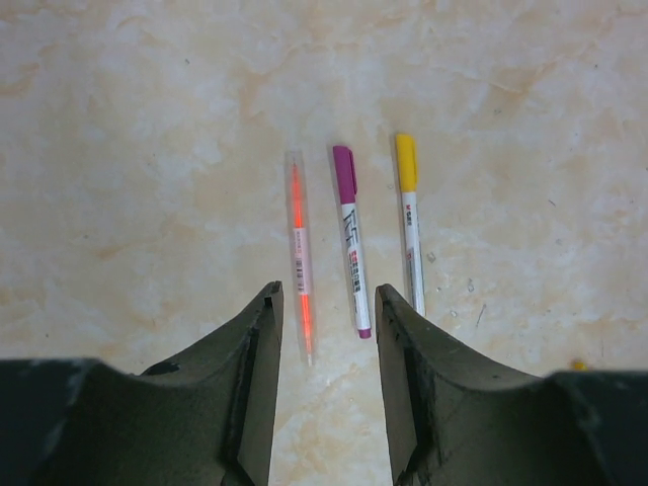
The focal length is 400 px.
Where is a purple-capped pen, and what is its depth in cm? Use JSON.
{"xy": [342, 156], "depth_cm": 28.1}
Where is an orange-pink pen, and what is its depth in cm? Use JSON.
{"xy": [300, 230], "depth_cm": 28.8}
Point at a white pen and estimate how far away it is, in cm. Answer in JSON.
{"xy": [406, 146], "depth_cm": 28.5}
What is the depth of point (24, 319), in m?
0.280
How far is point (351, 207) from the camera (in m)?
0.284
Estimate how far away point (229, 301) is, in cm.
29.0
